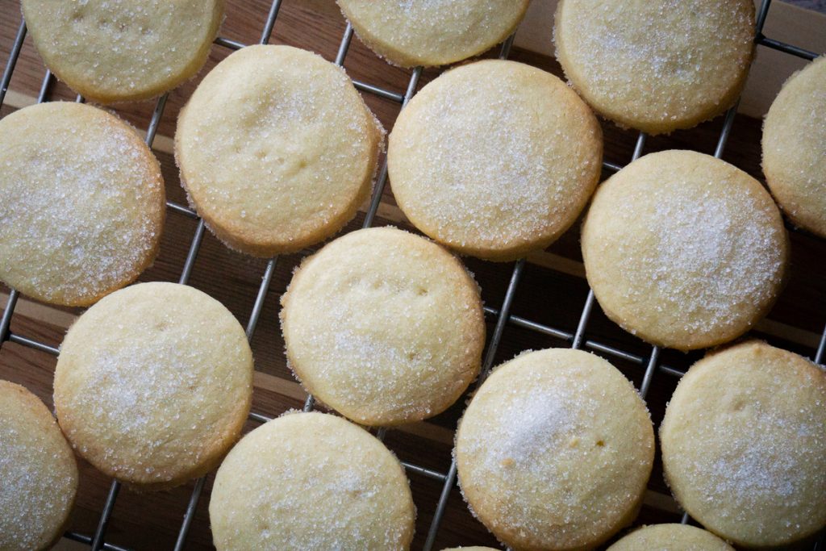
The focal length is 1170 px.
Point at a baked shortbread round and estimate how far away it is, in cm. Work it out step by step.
Location: (494, 159)
Endpoints: (389, 172), (600, 144)
Span in pixels = √((600 − 389)² + (172 − 144)²) = 213 px
True span ≈ 6.0 cm
Depth = focal length × true span ÷ span in pixels = 1170 × 6.0 ÷ 213 = 33.0 cm
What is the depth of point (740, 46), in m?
0.329
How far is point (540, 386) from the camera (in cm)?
32.3
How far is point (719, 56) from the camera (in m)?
0.328
